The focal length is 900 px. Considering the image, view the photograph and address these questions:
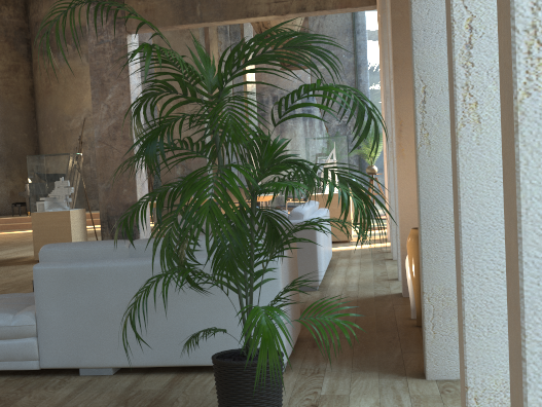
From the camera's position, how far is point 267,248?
159 inches

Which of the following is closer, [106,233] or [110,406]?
[110,406]

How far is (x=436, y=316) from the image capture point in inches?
172

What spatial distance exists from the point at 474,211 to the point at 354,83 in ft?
57.0

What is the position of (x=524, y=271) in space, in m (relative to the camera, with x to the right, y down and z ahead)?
(0.40, 0.11, 1.48)

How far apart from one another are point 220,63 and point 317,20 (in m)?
16.3

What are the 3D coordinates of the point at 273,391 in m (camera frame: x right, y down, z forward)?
(0.01, 0.77, 3.71)

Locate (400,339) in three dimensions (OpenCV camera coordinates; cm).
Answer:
(77, 82, 546)

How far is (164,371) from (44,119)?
24609mm

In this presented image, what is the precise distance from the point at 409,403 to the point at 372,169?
10.0 meters

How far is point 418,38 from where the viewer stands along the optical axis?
4.34 m

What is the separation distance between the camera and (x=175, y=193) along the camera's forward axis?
3.42 meters

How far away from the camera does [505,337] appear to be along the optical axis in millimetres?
2434

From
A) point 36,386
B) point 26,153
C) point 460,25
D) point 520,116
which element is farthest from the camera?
point 26,153

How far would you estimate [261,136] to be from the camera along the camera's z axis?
12.8ft

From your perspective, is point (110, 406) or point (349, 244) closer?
point (110, 406)

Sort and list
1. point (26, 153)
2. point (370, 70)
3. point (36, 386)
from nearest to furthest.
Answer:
point (36, 386) < point (26, 153) < point (370, 70)

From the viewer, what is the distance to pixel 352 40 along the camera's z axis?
19.5 m

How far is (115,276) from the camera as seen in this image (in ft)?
15.6

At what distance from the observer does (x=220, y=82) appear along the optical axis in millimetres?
3728

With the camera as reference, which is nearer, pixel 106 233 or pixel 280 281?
pixel 280 281

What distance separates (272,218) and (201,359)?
1119 millimetres

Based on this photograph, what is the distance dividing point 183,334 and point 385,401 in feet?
3.96
